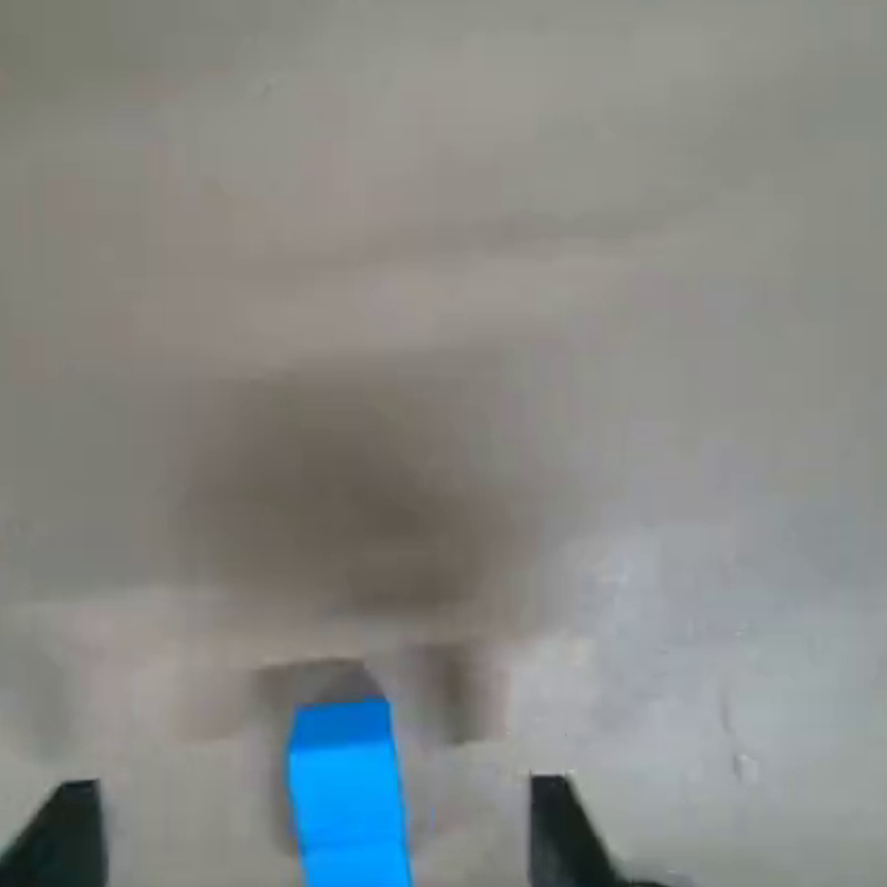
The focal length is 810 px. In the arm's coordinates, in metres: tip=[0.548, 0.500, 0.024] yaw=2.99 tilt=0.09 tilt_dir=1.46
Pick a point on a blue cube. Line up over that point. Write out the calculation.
Blue cube: at (348, 827)
Where the gripper would land: (322, 789)
Error right in the image ~ 0.006 m
Error up in the image ~ 0.000 m
Image right, in the arm's axes = (cos(yaw), sin(yaw)) = (cos(2.99), sin(2.99)) = (-0.989, 0.151)
Image up, in the arm's axes = (-sin(yaw), cos(yaw)) = (-0.151, -0.989)
Move = error right * image right + error up * image up = 0.006 * (-0.989, 0.151) + 0.000 * (-0.151, -0.989) = (-0.006, 0.001) m
Target = tip + move = (0.548, 0.500) + (-0.006, 0.001) = (0.542, 0.501) m
Length of the move = sqrt((-0.006)**2 + 0.001**2) = 0.006 m
Already lined up (within 0.02 m)? 0.006 < 0.02, so yes
